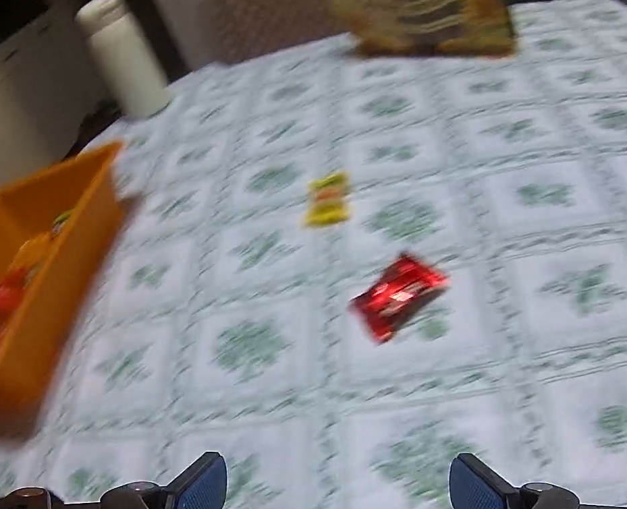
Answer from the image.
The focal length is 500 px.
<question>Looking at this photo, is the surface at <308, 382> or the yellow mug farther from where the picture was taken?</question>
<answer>Not in the image</answer>
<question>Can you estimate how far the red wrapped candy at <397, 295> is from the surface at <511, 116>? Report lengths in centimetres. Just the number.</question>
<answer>22.1</answer>
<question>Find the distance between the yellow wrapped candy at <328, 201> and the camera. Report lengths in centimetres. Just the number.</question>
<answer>37.0</answer>
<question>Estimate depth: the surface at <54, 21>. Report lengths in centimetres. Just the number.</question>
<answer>257.5</answer>
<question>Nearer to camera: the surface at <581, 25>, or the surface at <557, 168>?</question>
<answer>surface at <557, 168></answer>
